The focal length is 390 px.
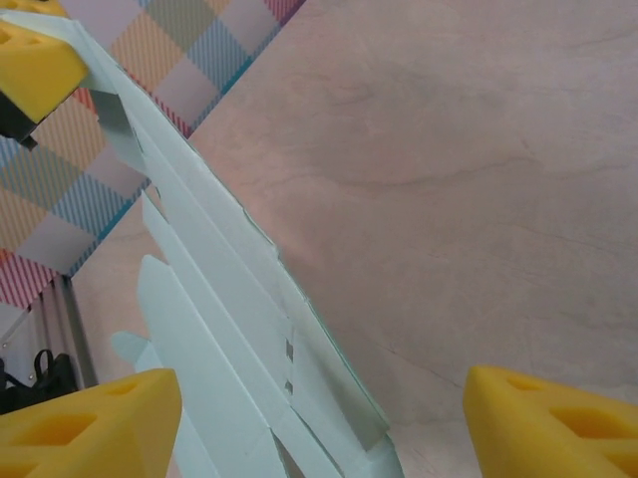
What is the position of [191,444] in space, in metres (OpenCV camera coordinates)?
(-0.099, 0.166, 0.315)

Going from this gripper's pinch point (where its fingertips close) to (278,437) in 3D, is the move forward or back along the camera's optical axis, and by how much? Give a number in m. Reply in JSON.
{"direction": "forward", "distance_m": 0.133}

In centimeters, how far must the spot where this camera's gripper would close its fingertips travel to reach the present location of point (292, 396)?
10.7

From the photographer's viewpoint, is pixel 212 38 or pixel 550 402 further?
pixel 212 38

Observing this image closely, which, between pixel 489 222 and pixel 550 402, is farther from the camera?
pixel 489 222

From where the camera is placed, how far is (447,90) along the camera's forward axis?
38.6cm

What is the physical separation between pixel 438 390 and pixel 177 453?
231 mm

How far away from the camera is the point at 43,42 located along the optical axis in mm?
167

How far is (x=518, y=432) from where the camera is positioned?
0.069 metres

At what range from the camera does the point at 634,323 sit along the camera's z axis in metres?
0.216

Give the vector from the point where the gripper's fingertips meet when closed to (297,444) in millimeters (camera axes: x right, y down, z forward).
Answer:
(-11, 76, 118)

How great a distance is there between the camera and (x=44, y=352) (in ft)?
1.818

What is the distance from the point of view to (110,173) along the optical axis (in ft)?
2.199

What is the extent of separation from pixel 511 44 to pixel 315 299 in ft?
0.998

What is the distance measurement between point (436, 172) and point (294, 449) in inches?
9.71

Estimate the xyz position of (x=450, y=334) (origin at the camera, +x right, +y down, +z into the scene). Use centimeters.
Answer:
(9.3, 6.4, 26.8)

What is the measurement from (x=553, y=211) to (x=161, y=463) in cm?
28.1

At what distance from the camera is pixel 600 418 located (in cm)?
6.9

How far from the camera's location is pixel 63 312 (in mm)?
594

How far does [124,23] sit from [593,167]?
0.651 metres

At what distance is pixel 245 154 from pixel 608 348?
0.445 m

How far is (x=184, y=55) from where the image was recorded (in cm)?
66.5

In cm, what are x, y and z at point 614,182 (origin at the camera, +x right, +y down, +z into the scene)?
(20.0, -3.8, 25.8)

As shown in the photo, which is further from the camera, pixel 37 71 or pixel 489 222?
pixel 489 222

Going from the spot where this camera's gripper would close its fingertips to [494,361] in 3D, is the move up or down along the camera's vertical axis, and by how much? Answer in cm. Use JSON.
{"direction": "down", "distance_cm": 4.1}

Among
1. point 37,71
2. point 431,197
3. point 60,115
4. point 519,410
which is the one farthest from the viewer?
point 60,115

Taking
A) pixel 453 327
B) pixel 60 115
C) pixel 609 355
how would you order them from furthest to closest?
1. pixel 60 115
2. pixel 453 327
3. pixel 609 355
